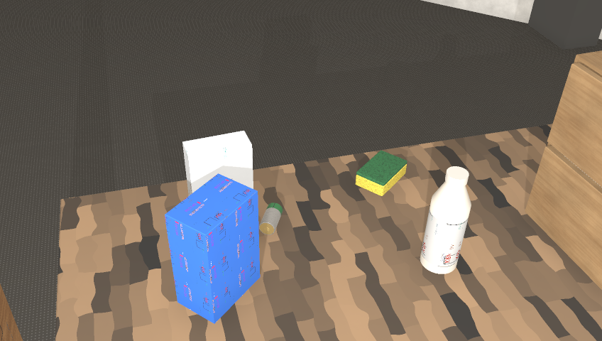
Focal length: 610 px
### Okay, the box located at 214,246 versus the battery located at 270,219: which one's closer to the camera?
Options: the box | the battery
the box

### the sponge located at 381,172 or point 145,65 nearer to camera
Options: the sponge located at 381,172 | point 145,65
the sponge located at 381,172

### I'm trying to tell which is farther from the camera, the bottle located at 446,223 or point 529,229.
Options: point 529,229 | the bottle located at 446,223
point 529,229

### What's the camera's distance to point 295,188?
Options: 2197 millimeters | 4581 millimeters | 1054 millimeters | 505 millimeters
1054 millimeters

### Point 395,145 nearer to the lens than point 431,269?
Options: Yes | No
No

### how far apart the sponge located at 381,172 and point 395,145
Options: 1330 millimeters | 2241 millimeters | 3775 millimeters | 6361 millimeters
1330 millimeters

### Less than 400 millimeters between the lens and point 291,258?
Options: No | Yes
No

### How far is point 496,297 from where the picture was taken?
Options: 1491 millimeters | 864 millimeters
864 millimeters

